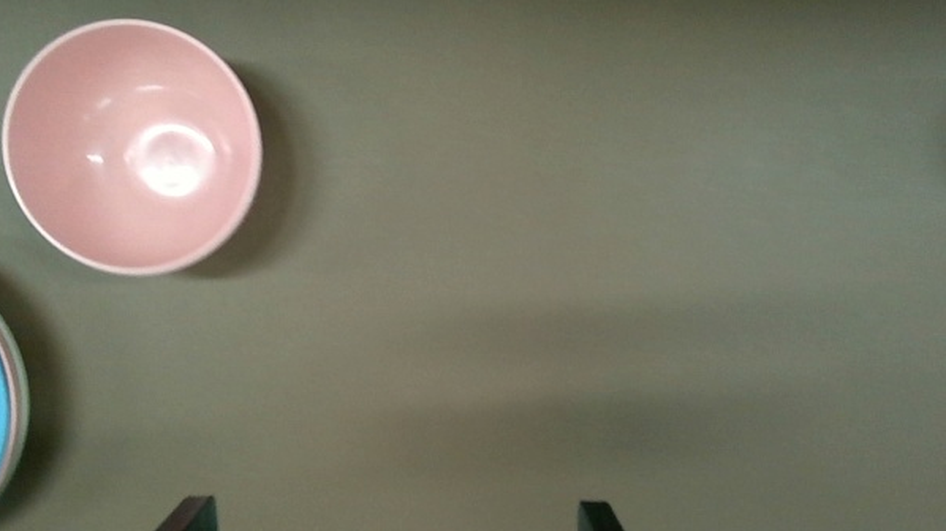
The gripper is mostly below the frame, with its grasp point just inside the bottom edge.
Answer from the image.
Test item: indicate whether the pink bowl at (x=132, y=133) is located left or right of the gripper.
For the pink bowl at (x=132, y=133), it's left.
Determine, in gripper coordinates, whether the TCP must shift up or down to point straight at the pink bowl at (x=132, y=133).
Move the gripper up.
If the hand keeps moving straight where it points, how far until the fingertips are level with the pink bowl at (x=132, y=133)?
223 mm from the fingertips.
